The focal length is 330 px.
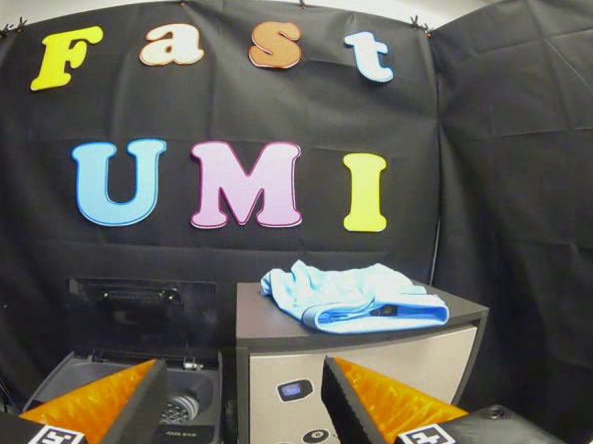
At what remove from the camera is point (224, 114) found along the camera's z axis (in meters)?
1.00

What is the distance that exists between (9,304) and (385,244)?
1394 mm

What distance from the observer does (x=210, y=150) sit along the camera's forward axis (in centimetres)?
98.7

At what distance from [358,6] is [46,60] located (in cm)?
135.8

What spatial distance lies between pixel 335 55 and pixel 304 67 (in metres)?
0.15

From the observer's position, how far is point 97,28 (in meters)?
0.90

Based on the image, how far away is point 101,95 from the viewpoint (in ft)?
2.97

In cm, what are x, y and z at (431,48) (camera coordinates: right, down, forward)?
(62.1, -86.0, 114.6)

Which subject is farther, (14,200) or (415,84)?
(415,84)

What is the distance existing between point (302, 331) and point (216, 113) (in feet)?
2.85

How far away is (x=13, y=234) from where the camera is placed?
0.82m

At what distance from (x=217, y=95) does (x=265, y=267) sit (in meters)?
0.68

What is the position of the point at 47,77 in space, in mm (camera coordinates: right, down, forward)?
(-919, -657, 851)

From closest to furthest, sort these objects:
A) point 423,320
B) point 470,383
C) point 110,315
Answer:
point 423,320 → point 110,315 → point 470,383

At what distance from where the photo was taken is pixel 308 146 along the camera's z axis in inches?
41.61

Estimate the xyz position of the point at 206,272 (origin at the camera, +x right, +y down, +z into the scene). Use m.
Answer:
(-0.277, 0.181, 0.978)

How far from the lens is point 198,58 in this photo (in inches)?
39.04

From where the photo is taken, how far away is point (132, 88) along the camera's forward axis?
36.67 inches

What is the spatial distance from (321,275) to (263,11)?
118.2 centimetres

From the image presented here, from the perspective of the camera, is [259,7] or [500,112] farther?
[259,7]

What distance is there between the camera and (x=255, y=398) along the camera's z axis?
0.38m

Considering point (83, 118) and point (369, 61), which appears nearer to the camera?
point (83, 118)

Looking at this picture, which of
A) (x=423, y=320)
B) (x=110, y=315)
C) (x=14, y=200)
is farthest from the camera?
(x=14, y=200)
